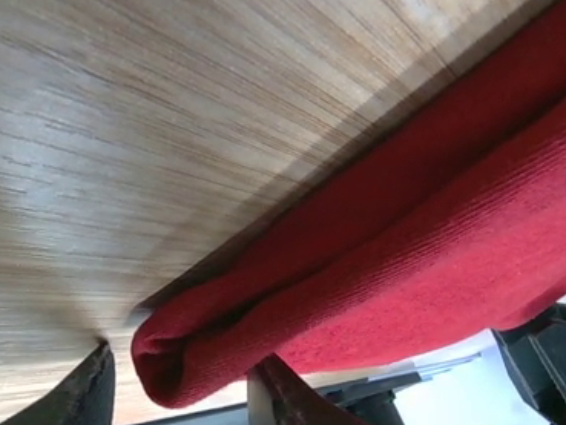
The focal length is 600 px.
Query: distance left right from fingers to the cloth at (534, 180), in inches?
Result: right 2.0
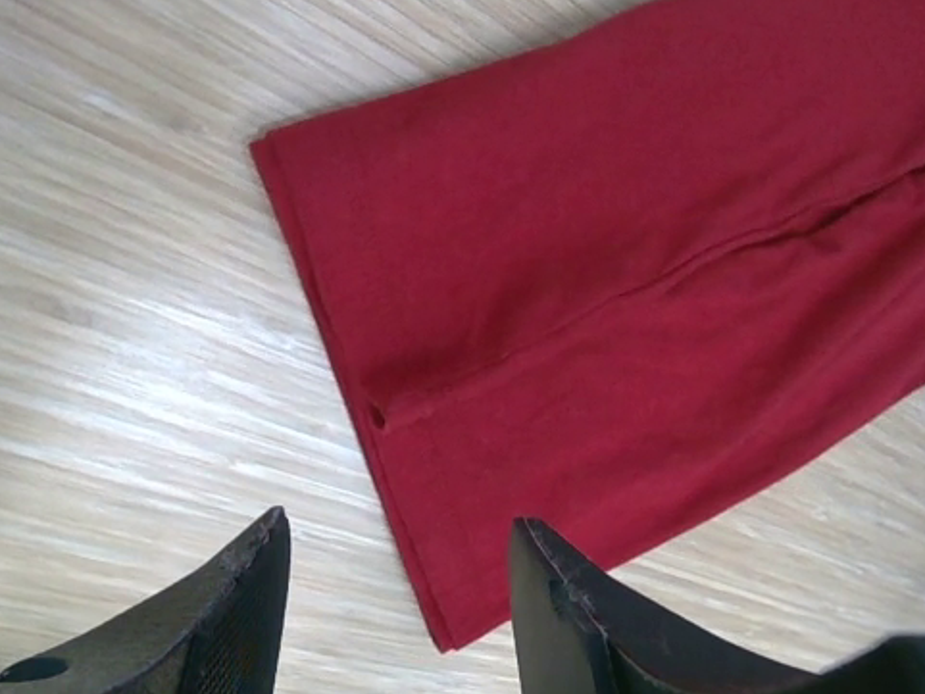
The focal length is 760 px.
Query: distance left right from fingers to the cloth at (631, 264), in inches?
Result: right 3.4
